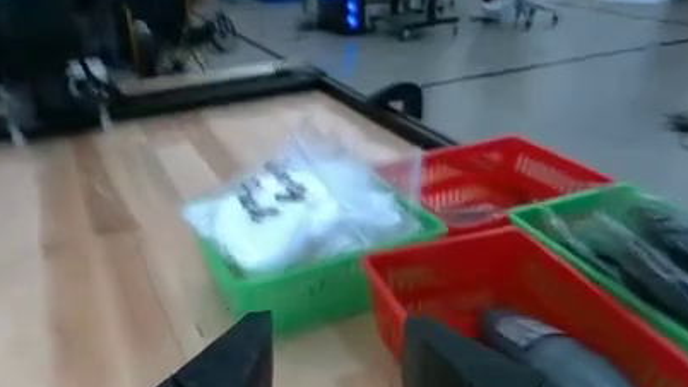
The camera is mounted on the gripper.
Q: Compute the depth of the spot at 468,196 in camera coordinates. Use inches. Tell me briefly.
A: It's roughly 20.2 in from the lens.
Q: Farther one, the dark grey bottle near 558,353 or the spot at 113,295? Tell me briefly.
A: The spot at 113,295, it's more distant.
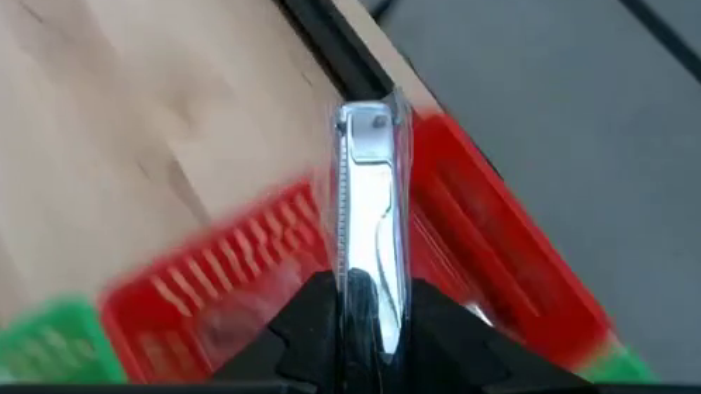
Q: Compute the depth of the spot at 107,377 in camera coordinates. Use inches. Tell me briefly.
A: It's roughly 5.6 in from the lens.
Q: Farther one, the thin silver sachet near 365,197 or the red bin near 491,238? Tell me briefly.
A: The red bin, it's more distant.
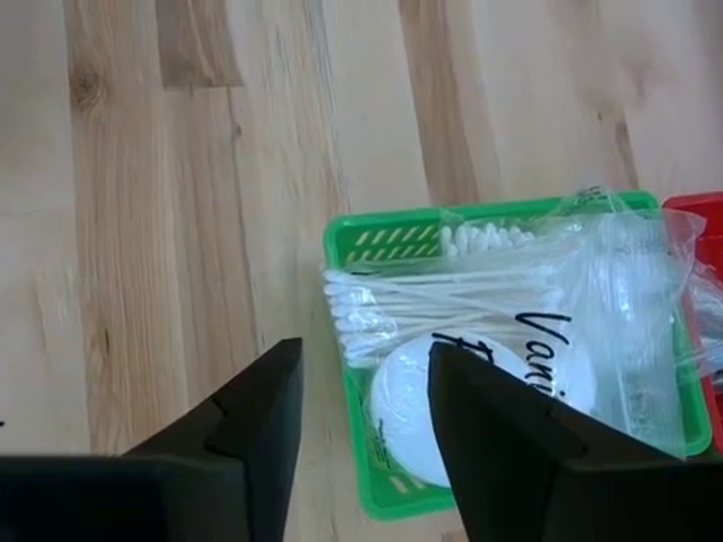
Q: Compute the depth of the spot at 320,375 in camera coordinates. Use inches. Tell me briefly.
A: It's roughly 9.3 in from the lens.
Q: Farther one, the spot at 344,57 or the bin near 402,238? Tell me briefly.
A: The spot at 344,57, it's more distant.
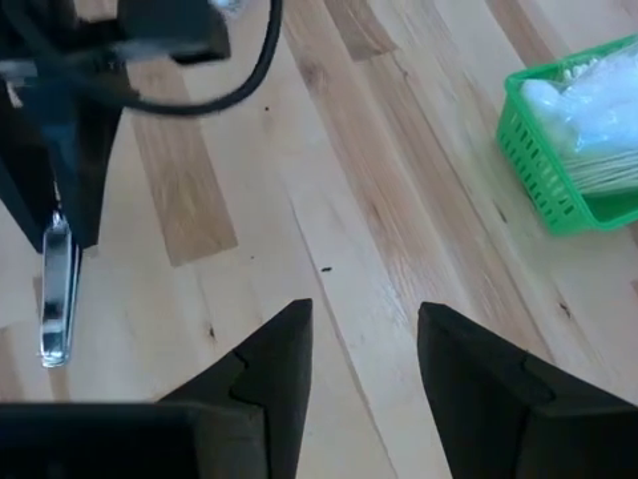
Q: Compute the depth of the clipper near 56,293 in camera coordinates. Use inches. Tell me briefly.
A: It's roughly 7.4 in from the lens.
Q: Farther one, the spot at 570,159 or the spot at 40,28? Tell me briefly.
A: The spot at 570,159, it's more distant.
